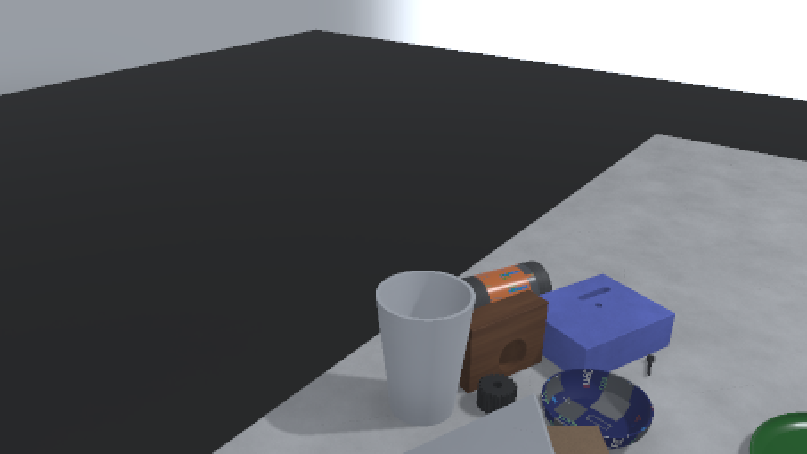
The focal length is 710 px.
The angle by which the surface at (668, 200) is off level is 0 deg.
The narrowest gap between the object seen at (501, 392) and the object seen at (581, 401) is 1.9 cm.
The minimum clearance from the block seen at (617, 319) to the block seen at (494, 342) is 0.8 cm.
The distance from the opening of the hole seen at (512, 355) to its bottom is 1.5 cm.
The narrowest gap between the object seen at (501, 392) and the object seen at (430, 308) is 1.6 cm.
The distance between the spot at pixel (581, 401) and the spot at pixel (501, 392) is 6.7 cm.
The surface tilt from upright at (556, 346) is 0 deg.
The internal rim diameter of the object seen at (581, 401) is 7.8 cm.
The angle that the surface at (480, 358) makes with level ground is 90 deg.
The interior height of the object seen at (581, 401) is 2.0 cm.
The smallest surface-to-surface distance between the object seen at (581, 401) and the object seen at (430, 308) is 6.2 cm.
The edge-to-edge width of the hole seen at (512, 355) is 3.1 cm.
